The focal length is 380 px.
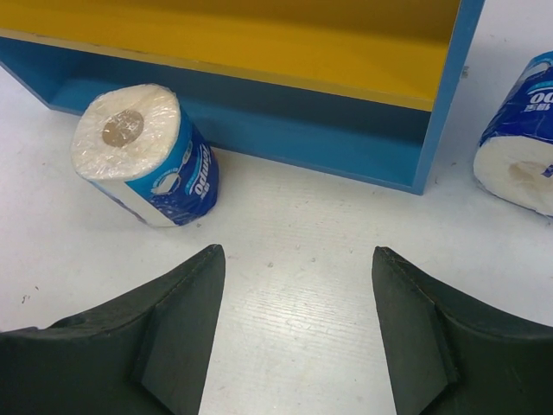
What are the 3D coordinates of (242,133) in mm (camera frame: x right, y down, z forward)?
(-39, -87, 445)

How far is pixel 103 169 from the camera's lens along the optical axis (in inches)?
12.88

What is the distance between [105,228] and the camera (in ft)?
1.435

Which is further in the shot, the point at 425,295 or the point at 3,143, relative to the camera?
the point at 3,143

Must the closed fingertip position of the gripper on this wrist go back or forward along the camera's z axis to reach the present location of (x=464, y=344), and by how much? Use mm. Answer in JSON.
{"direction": "back", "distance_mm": 85}

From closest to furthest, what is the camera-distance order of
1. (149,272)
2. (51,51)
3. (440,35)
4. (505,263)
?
(440,35) → (505,263) → (149,272) → (51,51)

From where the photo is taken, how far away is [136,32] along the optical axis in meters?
0.351

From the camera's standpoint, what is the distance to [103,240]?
0.431 m

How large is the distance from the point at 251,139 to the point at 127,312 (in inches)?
14.57

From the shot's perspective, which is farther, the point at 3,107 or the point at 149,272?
the point at 3,107

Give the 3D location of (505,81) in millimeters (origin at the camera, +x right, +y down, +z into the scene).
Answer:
(267, -147, 414)

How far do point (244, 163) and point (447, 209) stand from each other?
0.226 m

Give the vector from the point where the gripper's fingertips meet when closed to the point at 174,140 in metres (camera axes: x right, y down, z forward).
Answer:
(-0.096, -0.076, 0.183)

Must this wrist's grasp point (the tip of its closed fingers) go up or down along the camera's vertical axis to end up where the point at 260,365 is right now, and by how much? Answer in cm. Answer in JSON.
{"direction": "down", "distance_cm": 12.4}

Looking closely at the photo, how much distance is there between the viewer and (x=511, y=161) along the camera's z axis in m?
0.307

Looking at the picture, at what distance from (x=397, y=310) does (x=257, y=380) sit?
0.262m

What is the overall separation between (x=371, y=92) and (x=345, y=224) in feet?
0.489

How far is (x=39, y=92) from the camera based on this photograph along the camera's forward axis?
51.1cm

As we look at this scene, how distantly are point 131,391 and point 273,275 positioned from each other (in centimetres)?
30.4

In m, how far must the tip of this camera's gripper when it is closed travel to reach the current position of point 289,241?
0.238

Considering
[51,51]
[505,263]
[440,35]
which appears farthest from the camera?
[51,51]

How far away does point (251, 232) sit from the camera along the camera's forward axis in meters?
0.400

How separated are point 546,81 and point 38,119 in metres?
0.604

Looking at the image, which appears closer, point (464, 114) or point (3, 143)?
point (464, 114)

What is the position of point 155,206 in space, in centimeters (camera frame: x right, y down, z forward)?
(-11.5, -0.1, 36.9)

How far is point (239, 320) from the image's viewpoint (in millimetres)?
361

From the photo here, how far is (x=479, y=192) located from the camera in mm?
365
